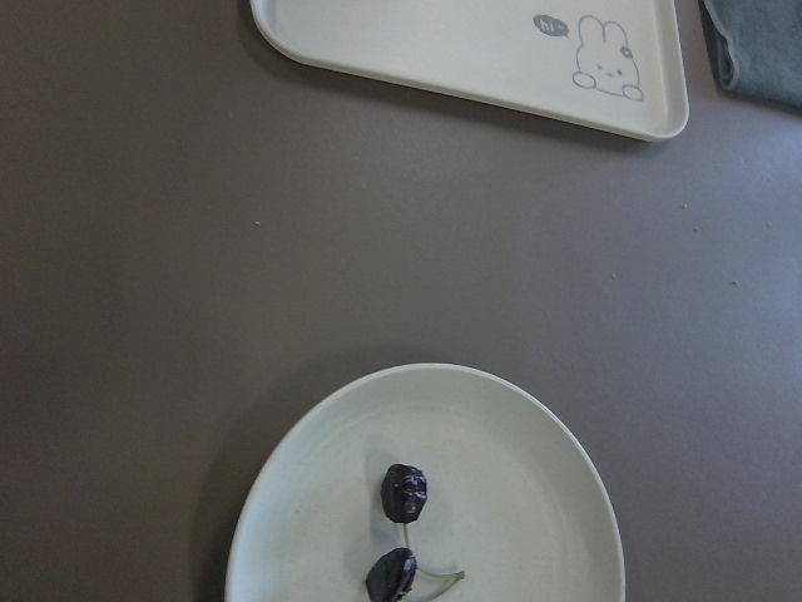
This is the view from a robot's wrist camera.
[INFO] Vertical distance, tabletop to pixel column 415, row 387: 2 centimetres
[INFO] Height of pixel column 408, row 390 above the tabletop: 2 centimetres
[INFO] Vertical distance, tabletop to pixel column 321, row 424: 2 centimetres
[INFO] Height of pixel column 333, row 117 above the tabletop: 0 centimetres
